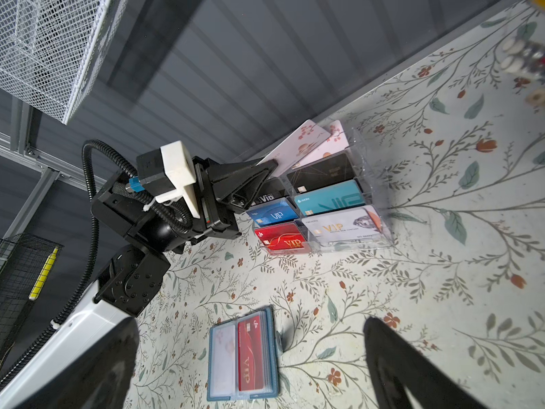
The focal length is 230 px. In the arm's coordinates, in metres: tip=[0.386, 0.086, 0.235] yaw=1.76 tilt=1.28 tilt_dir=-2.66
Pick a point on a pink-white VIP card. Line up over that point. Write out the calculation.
Pink-white VIP card: pixel (306, 138)
Going straight down, the gripper lands at: (412, 367)
Offset right in the image ≈ 0.009 m, after correcting for the viewing angle (in raw pixels, the point is left of the landing spot)
Offset up in the image ≈ 0.188 m
Image right, in the arm's axes = (cos(yaw), sin(yaw)) = (cos(1.76), sin(1.76)) = (-0.188, 0.982)
Image up, in the arm's axes = (-sin(yaw), cos(yaw)) = (-0.982, -0.188)
Move = offset right × image right + offset up × image up = 0.009 × (-0.188, 0.982) + 0.188 × (-0.982, -0.188) = (-0.186, -0.027) m
New position = tip + move = (0.386, 0.086) + (-0.186, -0.027) = (0.200, 0.059) m
Length of the move = √((-0.186)² + (-0.027)²) = 0.188 m
Lined up before moving (within 0.02 m)? 0.188 ≥ 0.02, so no
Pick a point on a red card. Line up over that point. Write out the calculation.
Red card: pixel (249, 328)
Going straight down, the gripper lands at: (412, 367)
Offset right in the image ≈ -0.209 m
Offset up in the image ≈ 0.062 m
Image right, in the arm's axes = (cos(yaw), sin(yaw)) = (cos(1.76), sin(1.76)) = (-0.188, 0.982)
Image up, in the arm's axes = (-sin(yaw), cos(yaw)) = (-0.982, -0.188)
Move = offset right × image right + offset up × image up = -0.209 × (-0.188, 0.982) + 0.062 × (-0.982, -0.188) = (-0.022, -0.217) m
New position = tip + move = (0.386, 0.086) + (-0.022, -0.217) = (0.364, -0.131) m
Length of the move = √((-0.022)² + (-0.217)²) = 0.218 m
Lined up before moving (within 0.02 m)? 0.218 ≥ 0.02, so no
